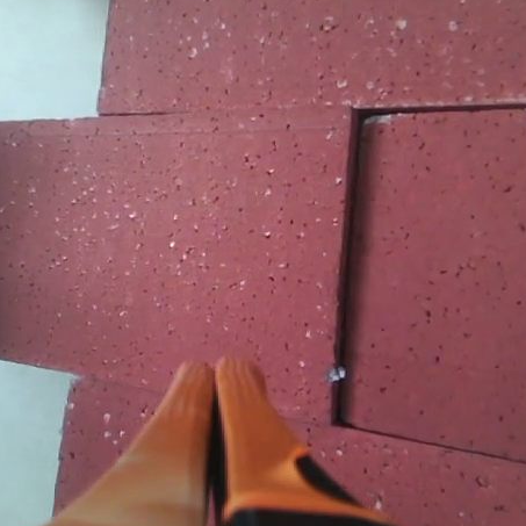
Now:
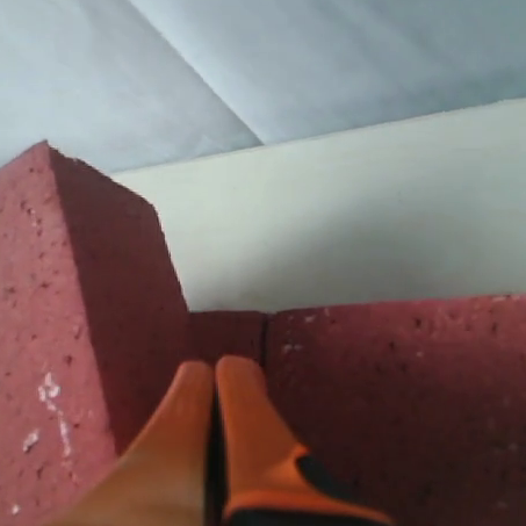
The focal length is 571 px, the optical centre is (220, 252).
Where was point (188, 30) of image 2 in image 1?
out of view
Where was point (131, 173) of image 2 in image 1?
out of view
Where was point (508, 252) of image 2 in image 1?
out of view
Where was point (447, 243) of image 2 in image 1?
out of view
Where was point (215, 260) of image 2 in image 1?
out of view
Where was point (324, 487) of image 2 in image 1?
on the gripper
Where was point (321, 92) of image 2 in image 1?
out of view
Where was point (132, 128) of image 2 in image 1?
out of view
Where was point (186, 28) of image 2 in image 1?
out of view
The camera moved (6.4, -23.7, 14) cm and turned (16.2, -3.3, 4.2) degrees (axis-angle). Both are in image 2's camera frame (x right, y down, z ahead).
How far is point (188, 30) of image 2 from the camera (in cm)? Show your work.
Match in image 1: out of view, so can't triangulate
Depth by eye ≈ 20.2 cm
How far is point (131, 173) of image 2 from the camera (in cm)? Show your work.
Match in image 1: out of view, so can't triangulate
Depth by eye ≈ 27.4 cm
